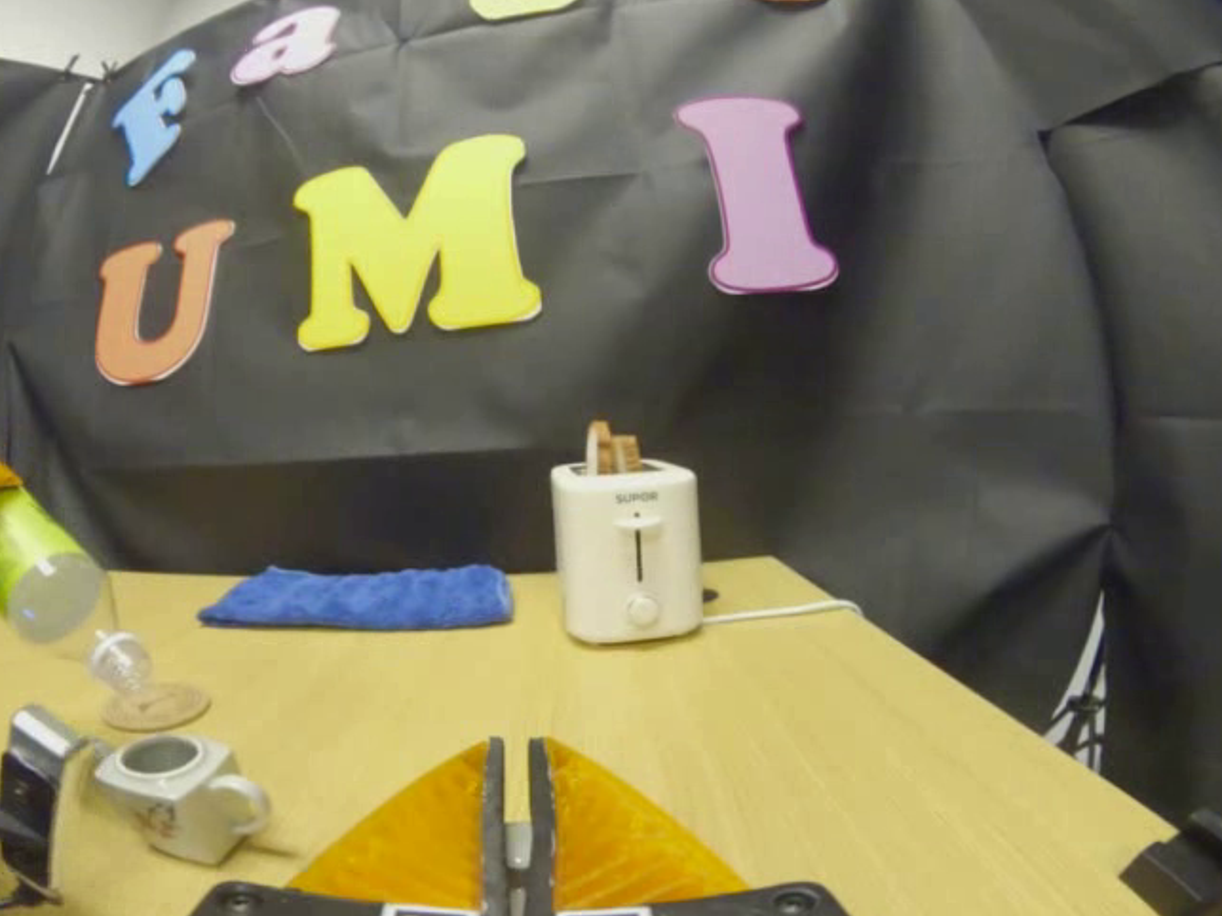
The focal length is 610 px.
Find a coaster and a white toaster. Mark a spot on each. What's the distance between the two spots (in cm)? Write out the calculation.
Coaster: pixel (154, 707), depth ≈ 37.9 cm
White toaster: pixel (628, 550), depth ≈ 50.6 cm
Difference across the image ≈ 40.2 cm
Depth difference = 50.6 - 37.9 = 12.7 cm
Straight-line distance = √(difference across the image² + depth difference²) = √(40.2² + 12.7²) = 42.2 cm
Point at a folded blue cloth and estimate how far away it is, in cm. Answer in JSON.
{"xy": [362, 597], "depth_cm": 66.2}
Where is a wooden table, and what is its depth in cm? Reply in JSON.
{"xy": [825, 766], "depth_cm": 27.3}
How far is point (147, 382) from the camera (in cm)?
86.8
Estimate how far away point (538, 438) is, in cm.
74.7
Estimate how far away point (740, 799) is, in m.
0.26
